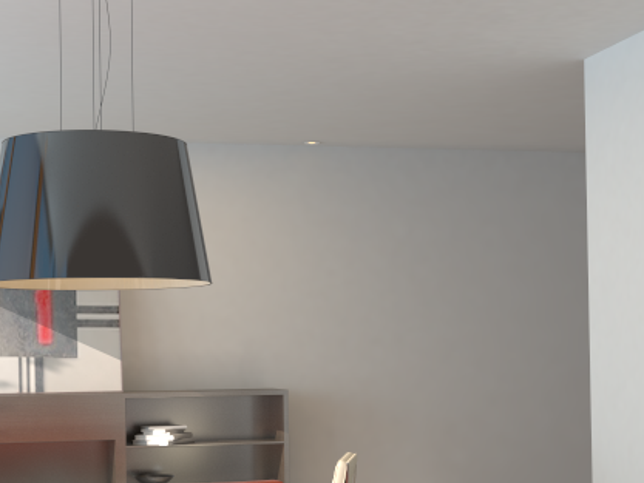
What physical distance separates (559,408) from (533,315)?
83 centimetres

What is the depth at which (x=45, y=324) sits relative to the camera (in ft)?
34.1

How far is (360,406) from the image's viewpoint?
1125 centimetres

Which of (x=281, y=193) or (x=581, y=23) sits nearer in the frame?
(x=581, y=23)

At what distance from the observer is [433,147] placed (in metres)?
11.5

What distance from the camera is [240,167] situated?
36.6 feet

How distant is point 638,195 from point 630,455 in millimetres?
1435

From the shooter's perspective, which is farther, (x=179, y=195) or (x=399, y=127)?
(x=399, y=127)

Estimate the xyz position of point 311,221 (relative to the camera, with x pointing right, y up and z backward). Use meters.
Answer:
(-0.09, 0.16, -11.28)

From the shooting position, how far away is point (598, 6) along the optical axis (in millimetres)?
6943

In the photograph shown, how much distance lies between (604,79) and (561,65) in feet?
1.59

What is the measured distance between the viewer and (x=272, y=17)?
23.2ft

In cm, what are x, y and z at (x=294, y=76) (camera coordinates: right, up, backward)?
(-17, 102, -853)

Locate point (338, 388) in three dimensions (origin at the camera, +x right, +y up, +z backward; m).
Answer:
(0.14, -1.21, -11.22)

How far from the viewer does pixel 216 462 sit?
10.8 m

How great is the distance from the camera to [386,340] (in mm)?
11355

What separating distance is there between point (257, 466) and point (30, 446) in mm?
1880

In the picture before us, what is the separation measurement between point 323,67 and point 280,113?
5.15ft

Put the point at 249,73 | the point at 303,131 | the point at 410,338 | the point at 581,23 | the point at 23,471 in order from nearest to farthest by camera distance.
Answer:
the point at 581,23, the point at 249,73, the point at 23,471, the point at 303,131, the point at 410,338

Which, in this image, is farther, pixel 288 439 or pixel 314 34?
pixel 288 439

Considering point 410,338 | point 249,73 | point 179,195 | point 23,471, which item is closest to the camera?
point 179,195

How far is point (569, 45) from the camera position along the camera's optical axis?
307 inches

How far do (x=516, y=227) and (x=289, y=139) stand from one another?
2171mm
